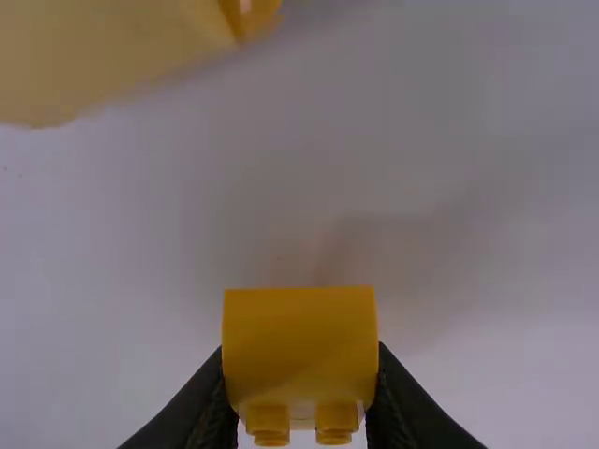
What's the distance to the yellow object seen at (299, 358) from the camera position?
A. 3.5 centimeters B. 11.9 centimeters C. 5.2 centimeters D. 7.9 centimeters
D.
